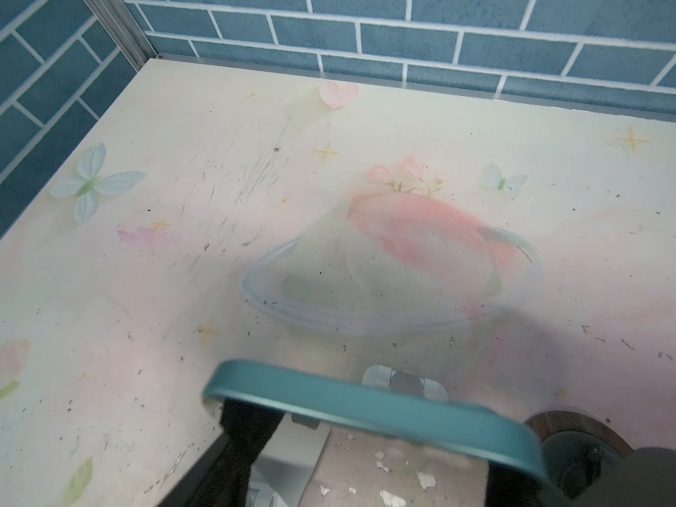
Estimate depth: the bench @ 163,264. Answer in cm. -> Estimated at 30.7 cm.
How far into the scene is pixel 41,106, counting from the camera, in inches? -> Close to 15.2 in.
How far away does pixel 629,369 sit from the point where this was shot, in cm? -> The depth is 20.6 cm.
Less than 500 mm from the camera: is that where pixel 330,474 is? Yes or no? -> Yes
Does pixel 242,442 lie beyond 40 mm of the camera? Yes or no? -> Yes
